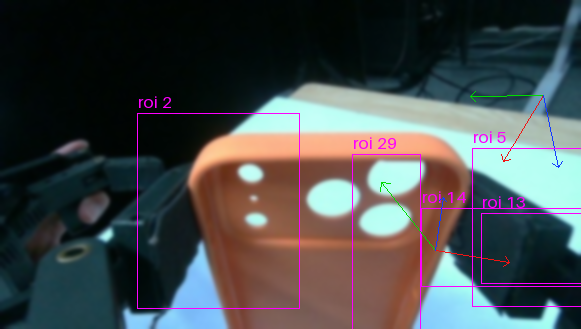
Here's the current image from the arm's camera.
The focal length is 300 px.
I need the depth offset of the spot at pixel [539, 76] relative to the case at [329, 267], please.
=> About 51.8 inches.
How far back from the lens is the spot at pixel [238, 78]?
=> About 51.1 inches.
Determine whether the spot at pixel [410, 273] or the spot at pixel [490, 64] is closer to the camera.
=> The spot at pixel [410, 273].
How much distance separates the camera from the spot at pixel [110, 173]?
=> About 8.4 inches.
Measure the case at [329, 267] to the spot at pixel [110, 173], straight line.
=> About 7.3 inches.
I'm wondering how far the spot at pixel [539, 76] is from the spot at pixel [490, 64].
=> About 9.6 inches.
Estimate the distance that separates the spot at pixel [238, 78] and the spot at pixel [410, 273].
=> About 51.0 inches.
